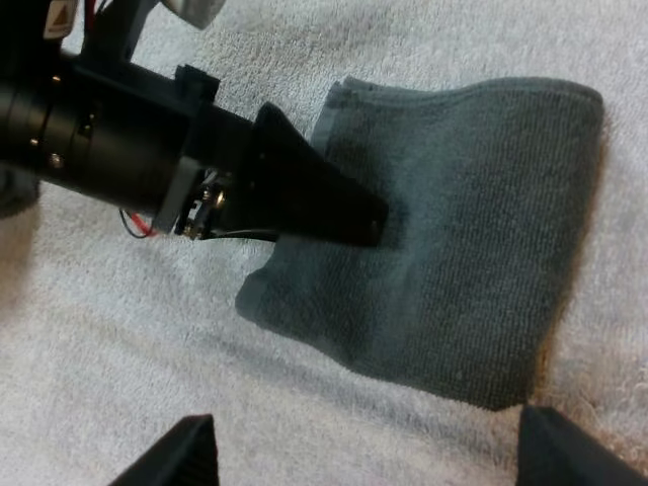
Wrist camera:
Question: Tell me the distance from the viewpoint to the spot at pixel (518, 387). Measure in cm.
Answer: 26.7 cm.

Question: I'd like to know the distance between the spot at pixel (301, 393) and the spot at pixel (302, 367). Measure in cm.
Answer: 1.4 cm.

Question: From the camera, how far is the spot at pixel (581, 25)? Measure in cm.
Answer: 30.4 cm.

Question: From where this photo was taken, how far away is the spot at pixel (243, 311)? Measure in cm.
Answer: 33.1 cm.

